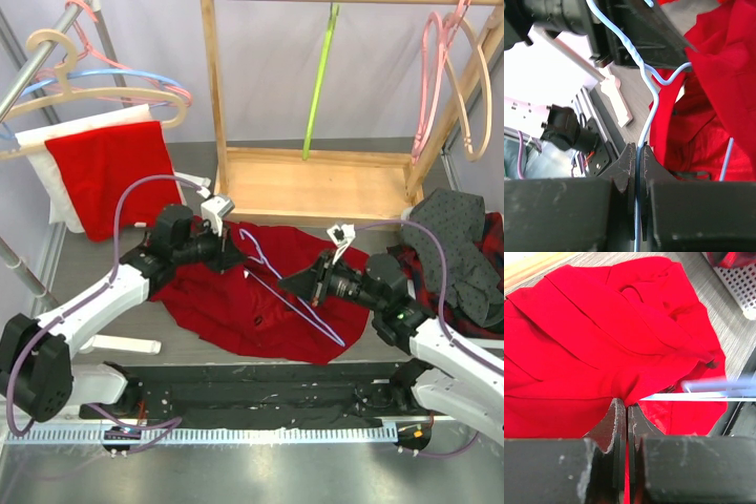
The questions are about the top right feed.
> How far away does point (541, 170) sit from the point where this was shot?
about 74.9 cm
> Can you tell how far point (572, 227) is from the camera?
about 3.1 cm
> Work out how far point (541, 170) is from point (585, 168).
about 28.3 cm
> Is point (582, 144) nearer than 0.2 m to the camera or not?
no
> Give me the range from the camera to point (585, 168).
about 55.1 cm
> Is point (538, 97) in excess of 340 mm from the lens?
yes
